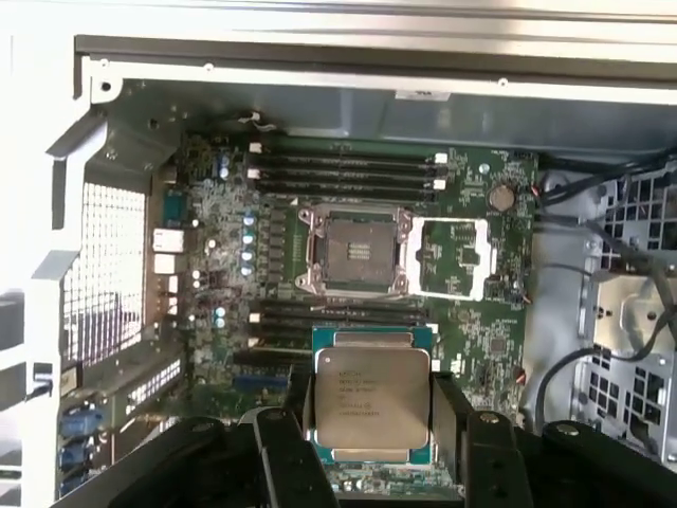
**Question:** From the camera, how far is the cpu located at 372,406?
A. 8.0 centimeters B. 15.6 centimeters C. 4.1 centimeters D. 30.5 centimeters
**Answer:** B.

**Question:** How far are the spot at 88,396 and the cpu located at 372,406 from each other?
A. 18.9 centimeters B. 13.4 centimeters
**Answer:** A.

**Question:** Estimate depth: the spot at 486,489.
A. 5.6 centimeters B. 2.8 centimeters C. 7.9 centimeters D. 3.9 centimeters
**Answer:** C.

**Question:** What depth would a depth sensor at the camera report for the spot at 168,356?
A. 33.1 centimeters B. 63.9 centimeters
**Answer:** A.

